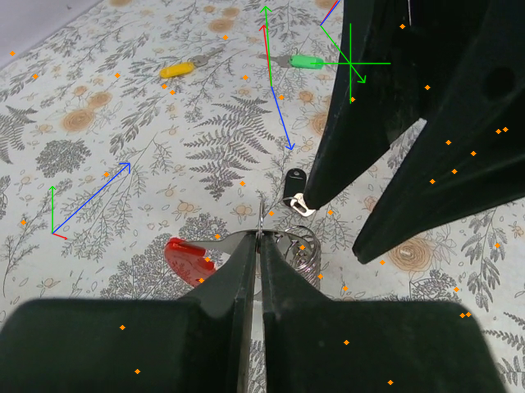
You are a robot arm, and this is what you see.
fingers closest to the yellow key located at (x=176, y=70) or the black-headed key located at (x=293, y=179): the black-headed key
